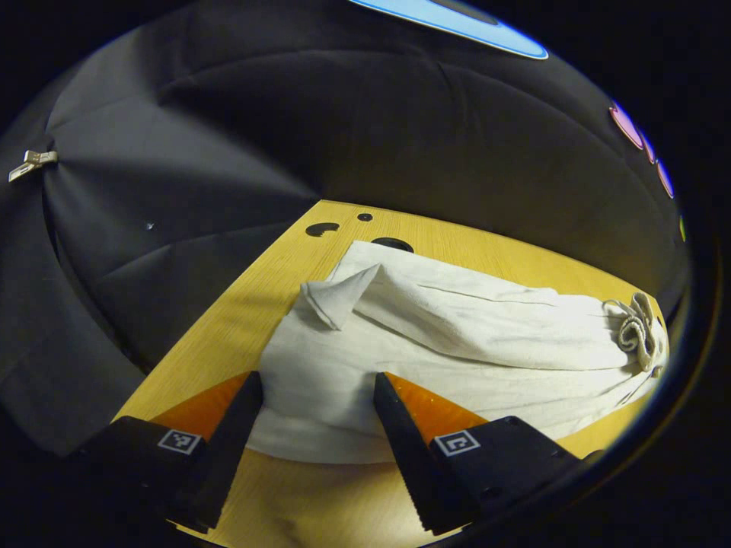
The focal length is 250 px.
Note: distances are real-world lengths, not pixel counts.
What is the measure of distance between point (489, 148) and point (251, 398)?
389 mm

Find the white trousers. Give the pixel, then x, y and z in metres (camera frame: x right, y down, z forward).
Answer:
(444, 343), at (0.064, 0.061, 0.178)

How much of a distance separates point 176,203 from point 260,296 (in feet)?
0.96

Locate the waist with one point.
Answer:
(633, 331)

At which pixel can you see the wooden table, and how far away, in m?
(262, 304), 0.202 m

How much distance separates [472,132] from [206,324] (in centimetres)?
38.7

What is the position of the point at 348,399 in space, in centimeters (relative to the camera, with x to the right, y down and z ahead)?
(-0.8, 9.0, 13.6)

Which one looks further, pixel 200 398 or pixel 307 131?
pixel 307 131

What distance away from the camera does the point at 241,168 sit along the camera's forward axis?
0.33 meters

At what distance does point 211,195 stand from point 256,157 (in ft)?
0.36

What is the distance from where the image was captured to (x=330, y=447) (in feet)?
0.35

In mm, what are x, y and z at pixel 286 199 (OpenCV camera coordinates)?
(-138, -154, 405)

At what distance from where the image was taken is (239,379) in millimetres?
119

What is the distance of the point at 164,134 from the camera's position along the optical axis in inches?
8.74

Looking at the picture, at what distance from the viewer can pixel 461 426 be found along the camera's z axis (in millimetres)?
84

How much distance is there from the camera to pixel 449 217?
0.39 m

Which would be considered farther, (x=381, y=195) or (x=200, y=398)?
(x=381, y=195)

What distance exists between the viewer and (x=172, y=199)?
299 millimetres

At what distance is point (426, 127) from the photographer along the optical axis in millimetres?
257

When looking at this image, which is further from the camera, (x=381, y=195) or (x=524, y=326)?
(x=381, y=195)
